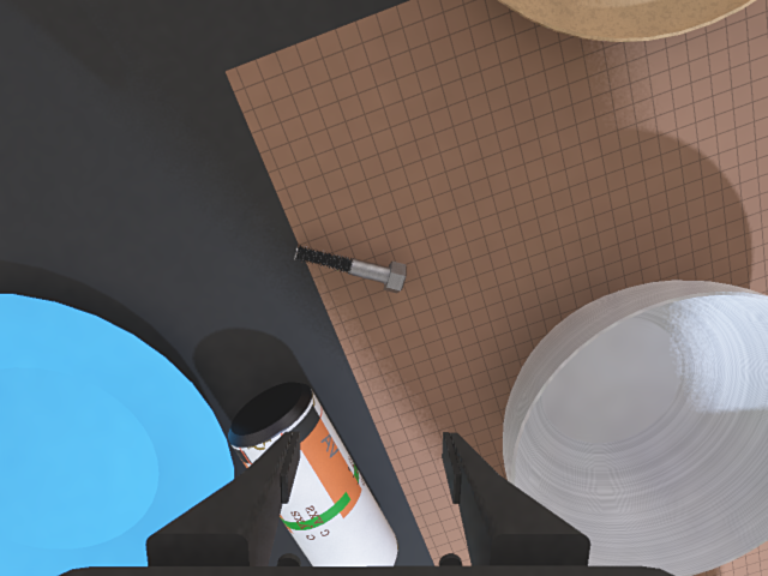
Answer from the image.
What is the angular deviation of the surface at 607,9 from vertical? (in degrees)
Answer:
70 deg.
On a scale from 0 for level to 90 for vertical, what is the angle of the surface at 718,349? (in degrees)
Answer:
45 deg.
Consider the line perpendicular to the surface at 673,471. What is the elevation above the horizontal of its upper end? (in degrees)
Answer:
42 deg.
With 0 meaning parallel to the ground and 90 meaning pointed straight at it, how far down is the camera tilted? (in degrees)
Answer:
70 deg.
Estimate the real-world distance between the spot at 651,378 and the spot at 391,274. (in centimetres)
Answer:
19 centimetres.
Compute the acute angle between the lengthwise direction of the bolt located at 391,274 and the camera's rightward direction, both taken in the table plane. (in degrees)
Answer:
16 deg.
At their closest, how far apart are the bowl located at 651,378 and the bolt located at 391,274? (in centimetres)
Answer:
8 centimetres.
